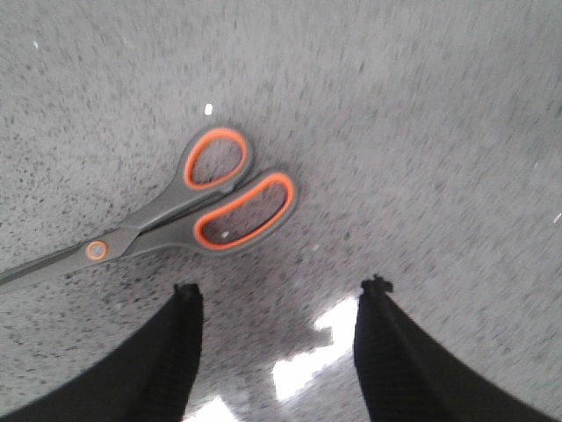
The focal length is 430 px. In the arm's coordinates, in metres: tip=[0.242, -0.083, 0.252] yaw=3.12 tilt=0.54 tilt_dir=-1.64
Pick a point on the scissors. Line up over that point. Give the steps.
Scissors: pixel (164, 223)
Where the gripper would land: (265, 293)
Error right in the image ≈ -0.061 m
Error up in the image ≈ 0.039 m
Image right, in the arm's axes = (cos(yaw), sin(yaw)) = (cos(3.12), sin(3.12)) = (-1.000, 0.022)
Image up, in the arm's axes = (-sin(yaw), cos(yaw)) = (-0.022, -1.000)
Move = error right * image right + error up * image up = -0.061 * (-1.000, 0.022) + 0.039 * (-0.022, -1.000) = (0.060, -0.040) m
Goal = tip + move = (0.242, -0.083) + (0.060, -0.040) = (0.302, -0.123) m
Distance to move = sqrt(0.060^2 + (-0.040)^2) = 0.072 m
Lined up before moving (within 0.02 m)? 0.072 >= 0.02, so no
